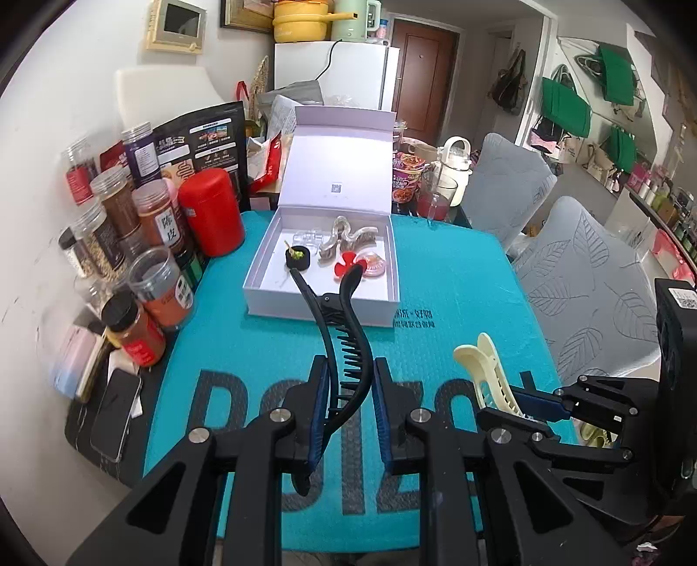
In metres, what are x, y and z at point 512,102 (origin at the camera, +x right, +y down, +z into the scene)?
(1.307, -1.514, 1.386)

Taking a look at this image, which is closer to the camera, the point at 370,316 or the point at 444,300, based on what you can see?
the point at 370,316

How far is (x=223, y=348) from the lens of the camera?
34.9cm

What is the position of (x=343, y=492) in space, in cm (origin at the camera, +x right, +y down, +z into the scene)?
(-0.5, 21.9, 23.7)

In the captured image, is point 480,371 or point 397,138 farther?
point 397,138

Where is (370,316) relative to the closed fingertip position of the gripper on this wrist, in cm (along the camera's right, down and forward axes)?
(3.4, -0.3, 25.0)

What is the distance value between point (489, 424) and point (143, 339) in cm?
40.2

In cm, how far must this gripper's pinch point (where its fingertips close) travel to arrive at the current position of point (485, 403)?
10.5

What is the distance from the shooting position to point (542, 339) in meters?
0.387

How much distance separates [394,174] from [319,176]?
0.197 m

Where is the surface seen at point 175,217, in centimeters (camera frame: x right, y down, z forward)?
(-27.1, -12.1, 34.7)

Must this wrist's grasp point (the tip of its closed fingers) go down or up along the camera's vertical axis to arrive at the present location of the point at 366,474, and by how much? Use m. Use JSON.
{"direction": "down", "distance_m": 0.169}

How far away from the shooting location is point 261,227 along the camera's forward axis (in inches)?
20.99

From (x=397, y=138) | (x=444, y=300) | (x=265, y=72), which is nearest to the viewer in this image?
(x=444, y=300)

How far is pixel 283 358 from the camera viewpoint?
349mm

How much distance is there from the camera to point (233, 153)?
0.450 metres

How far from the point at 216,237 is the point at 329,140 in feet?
1.030

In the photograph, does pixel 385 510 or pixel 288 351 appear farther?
pixel 288 351

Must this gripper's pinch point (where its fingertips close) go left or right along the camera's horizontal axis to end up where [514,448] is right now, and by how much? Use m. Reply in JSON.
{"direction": "right", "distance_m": 0.049}

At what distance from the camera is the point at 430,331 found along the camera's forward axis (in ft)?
1.296

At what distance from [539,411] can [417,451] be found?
13.3cm

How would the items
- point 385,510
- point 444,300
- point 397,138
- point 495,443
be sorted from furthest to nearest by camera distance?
1. point 397,138
2. point 444,300
3. point 385,510
4. point 495,443

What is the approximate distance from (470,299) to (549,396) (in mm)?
331

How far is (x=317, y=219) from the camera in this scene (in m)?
0.512

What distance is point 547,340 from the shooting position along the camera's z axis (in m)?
0.467

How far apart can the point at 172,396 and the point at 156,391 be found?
0.032 m

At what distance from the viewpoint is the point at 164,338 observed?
338 mm
